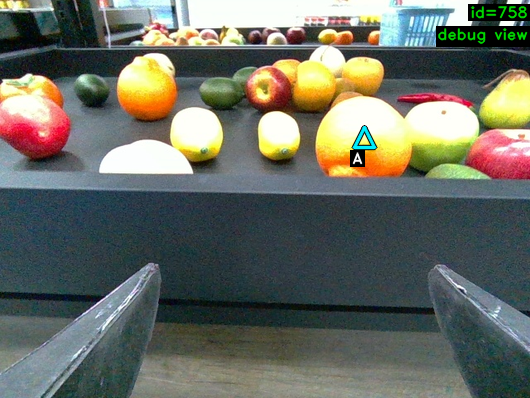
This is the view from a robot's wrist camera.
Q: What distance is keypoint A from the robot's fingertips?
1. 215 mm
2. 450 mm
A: 1.
